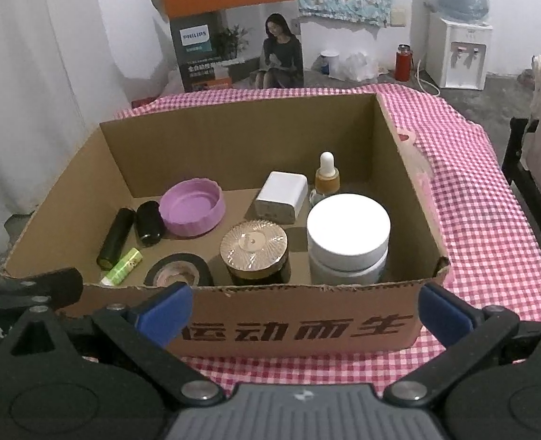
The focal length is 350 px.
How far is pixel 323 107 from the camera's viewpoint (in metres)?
0.347

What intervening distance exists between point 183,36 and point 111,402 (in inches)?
51.21

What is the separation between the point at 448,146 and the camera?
43.3cm

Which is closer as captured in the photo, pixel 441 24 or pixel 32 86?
pixel 32 86

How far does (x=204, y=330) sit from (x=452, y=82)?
1.840 meters

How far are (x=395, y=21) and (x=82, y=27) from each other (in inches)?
61.30

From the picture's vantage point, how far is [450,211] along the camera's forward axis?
34.6 cm

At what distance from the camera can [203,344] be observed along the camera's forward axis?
0.814 feet

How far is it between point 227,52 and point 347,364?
47.13 inches

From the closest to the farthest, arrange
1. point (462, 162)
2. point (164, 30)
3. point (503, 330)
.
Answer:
1. point (503, 330)
2. point (462, 162)
3. point (164, 30)

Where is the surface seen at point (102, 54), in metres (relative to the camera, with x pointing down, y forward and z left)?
(-0.708, 1.314, 0.751)

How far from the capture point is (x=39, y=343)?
76 mm

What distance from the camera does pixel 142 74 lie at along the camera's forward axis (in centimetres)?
158.6

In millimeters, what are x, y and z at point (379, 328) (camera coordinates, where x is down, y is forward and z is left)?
(72, 218, -70)

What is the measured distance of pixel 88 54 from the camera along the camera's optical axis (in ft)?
4.290

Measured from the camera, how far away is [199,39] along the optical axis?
3.743 ft

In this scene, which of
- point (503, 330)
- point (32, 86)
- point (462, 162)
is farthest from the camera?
point (32, 86)

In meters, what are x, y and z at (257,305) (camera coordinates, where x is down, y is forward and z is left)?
(0.048, 0.199, 0.008)

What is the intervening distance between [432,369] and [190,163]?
1.250 ft

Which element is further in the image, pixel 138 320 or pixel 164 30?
pixel 164 30

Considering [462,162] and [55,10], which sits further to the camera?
[55,10]

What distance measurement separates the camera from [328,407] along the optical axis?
0.053 m

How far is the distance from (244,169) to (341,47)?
1.704m
